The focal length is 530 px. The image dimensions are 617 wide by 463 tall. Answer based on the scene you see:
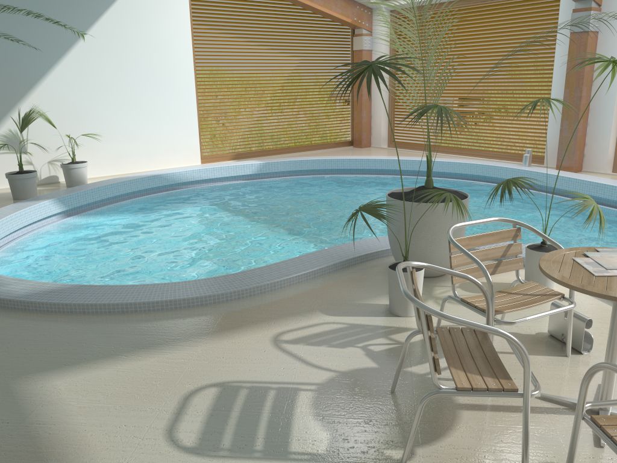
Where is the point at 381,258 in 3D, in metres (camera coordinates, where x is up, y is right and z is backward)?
(-0.24, 0.65, -4.81)

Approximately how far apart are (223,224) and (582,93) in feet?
19.6

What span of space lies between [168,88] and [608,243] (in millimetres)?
7498

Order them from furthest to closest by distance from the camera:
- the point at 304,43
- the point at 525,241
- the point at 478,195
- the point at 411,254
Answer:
1. the point at 304,43
2. the point at 478,195
3. the point at 525,241
4. the point at 411,254

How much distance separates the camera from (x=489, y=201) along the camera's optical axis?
810 centimetres

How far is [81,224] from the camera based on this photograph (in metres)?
7.22

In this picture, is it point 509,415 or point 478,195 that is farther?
point 478,195

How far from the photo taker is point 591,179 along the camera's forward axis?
7770 mm

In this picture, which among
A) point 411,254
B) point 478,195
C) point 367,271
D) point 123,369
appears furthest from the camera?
point 478,195

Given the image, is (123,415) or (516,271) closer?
(123,415)

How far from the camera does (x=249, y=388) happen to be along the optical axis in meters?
2.81

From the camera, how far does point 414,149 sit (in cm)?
1195

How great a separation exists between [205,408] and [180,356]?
58 cm

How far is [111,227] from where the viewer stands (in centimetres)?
704

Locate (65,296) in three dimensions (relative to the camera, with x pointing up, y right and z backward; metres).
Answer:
(-0.47, -1.76, -3.88)

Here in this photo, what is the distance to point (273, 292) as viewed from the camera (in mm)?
4090

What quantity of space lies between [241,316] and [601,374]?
2194 millimetres

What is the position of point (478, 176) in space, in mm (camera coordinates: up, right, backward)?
(993, 3056, -9626)

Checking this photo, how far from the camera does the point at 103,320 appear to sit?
366 cm

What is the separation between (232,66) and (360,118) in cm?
320

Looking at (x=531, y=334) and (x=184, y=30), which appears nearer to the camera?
(x=531, y=334)

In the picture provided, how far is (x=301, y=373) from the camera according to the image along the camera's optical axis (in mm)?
2945

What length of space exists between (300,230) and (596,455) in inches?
186
